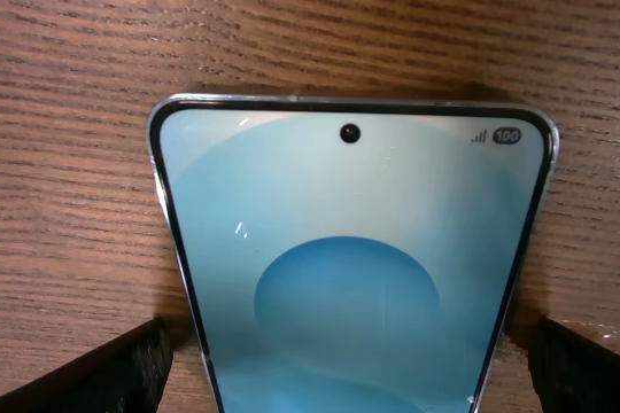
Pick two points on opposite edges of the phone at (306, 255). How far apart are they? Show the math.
Actual size: about 7.3 cm
Edge pixels: (177, 252), (521, 261)
Apparent size = sqrt((521 - 177)^2 + (261 - 252)^2) = 344 px
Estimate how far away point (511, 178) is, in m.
0.070
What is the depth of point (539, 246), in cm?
8.3
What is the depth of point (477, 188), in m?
0.071
